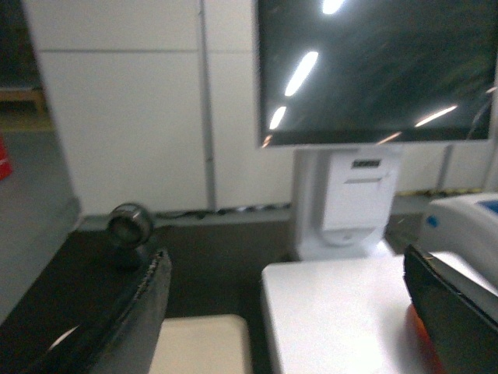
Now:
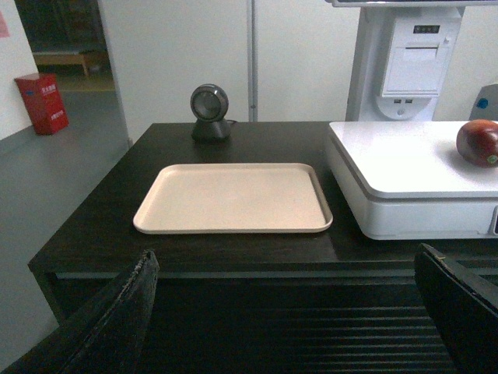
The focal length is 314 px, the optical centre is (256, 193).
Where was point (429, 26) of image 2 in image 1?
[368, 160]
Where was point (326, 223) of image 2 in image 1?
out of view
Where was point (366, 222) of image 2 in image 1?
out of view
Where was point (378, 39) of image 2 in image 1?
[315, 169]
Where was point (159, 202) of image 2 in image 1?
out of view
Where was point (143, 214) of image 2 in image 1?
out of view
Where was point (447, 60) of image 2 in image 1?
[391, 190]
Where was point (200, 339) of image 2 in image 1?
out of view
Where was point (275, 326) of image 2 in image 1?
out of view
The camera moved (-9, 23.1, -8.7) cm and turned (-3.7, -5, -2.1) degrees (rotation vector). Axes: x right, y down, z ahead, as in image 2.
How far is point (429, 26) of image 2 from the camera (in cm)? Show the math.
In image 1: (368, 160)
Lens distortion: small
Without the rotation = (368, 160) rotated by (3.7, 5, 2.1) degrees = (403, 143)
Parallax in y = 143 − 26 = 117 px
Pixels from centre = 143 − 193 = -50 px
Depth = (focal length × move down − pixels from centre × move ahead) / parallax = (314 × 23.1 − (-50) × (-8.7)) / 117 = (7253.4 − 435) / 117 = 6818.4 / 117 = 58.3 cm
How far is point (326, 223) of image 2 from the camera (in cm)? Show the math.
In image 1: out of view, so can't triangulate
Depth ≈ 46.7 cm
